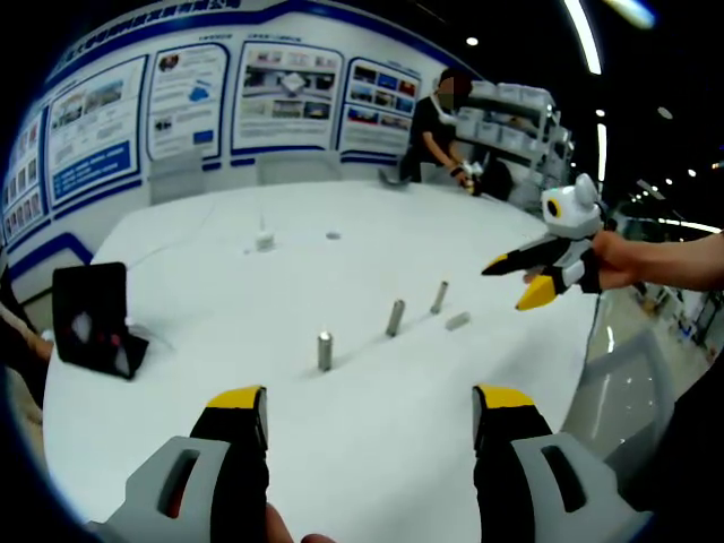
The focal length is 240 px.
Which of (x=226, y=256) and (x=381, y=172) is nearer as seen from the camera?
(x=226, y=256)

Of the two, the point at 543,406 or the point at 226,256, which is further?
the point at 226,256

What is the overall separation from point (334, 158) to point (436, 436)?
1.172 m

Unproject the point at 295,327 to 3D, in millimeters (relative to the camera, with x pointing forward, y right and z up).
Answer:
(314, -96, -69)

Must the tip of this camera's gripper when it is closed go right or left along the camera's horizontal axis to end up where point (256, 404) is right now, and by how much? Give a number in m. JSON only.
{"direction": "left", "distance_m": 0.048}

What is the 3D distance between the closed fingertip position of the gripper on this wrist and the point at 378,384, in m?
0.158

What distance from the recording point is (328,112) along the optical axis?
5.985ft

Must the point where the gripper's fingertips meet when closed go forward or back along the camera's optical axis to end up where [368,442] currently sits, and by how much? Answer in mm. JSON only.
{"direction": "forward", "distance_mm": 81}

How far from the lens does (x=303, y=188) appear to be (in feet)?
3.066

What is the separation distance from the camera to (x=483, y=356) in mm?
309

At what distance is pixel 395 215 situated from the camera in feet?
2.510

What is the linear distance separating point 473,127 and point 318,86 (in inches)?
68.70

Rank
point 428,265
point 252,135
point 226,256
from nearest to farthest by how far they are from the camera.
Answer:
point 226,256 < point 428,265 < point 252,135

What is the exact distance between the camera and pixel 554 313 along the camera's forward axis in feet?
1.385

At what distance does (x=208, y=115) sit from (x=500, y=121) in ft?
12.461

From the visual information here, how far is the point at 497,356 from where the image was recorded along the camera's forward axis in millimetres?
310

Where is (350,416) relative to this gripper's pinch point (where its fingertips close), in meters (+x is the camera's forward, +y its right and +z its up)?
(0.104, -0.020, -0.087)

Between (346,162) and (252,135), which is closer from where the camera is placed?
(252,135)

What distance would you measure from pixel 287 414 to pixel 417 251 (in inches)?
17.99

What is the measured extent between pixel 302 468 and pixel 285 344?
15.9 centimetres

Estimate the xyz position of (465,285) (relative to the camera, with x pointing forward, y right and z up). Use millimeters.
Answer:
(468, 206, -18)

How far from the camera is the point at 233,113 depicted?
137.9 cm

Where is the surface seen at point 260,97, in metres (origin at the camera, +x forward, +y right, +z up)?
(1.420, -0.860, 1.468)

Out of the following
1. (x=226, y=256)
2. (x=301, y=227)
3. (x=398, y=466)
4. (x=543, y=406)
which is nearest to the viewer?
(x=398, y=466)

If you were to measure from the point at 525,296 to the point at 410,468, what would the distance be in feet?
0.639

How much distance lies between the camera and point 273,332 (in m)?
0.300

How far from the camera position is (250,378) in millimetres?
235
